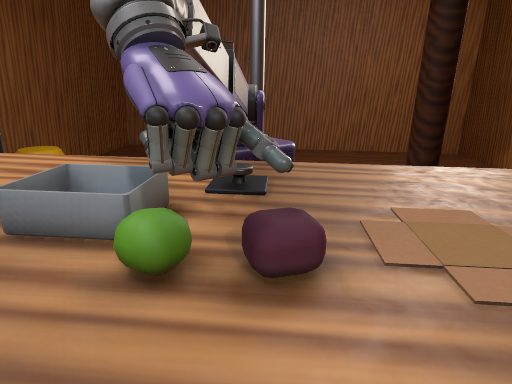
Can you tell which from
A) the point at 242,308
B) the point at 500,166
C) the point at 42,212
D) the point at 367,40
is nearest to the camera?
the point at 242,308

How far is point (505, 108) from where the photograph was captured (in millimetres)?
4633

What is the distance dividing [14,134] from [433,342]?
14.423 feet

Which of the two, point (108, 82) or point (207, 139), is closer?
point (207, 139)

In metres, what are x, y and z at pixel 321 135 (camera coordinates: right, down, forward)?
(1.178, -1.016, 5.941)

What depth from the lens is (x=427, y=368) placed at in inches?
7.30

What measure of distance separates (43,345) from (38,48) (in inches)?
187.17

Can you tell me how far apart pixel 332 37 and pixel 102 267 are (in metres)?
5.962

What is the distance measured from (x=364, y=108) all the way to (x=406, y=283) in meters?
5.956

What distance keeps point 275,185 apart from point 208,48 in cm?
24.2

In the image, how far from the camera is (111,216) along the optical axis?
323mm

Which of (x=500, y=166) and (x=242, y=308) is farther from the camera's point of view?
(x=500, y=166)

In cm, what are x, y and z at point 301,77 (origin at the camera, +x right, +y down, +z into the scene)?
(78.2, -196.8, 567.8)

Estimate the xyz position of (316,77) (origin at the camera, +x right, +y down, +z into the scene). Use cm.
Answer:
(103.6, -196.1, 565.9)

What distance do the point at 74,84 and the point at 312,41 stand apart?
3716mm

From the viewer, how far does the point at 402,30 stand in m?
5.345

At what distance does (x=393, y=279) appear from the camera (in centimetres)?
27.2

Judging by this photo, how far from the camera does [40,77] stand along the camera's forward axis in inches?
154.67

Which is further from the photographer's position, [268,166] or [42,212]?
[268,166]

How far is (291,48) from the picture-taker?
555.4 cm

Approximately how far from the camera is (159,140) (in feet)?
0.747

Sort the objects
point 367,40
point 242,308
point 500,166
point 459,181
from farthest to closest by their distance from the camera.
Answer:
point 367,40
point 500,166
point 459,181
point 242,308

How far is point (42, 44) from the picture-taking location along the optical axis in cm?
394.1
